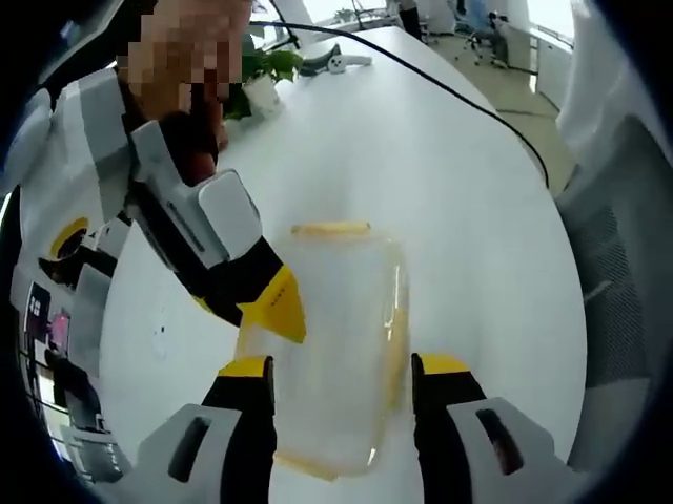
[INFO] depth reading for the spot at pixel <467, 378> (centimeters): 6.8
[INFO] depth reading for the spot at pixel <437, 104> (centimeters): 31.1
[INFO] depth reading for the spot at pixel <382, 312> (centimeters): 19.9
[INFO] depth reading for the spot at pixel <444, 259> (centimeters): 20.1
[INFO] depth reading for the spot at pixel <410, 172> (centimeters): 25.9
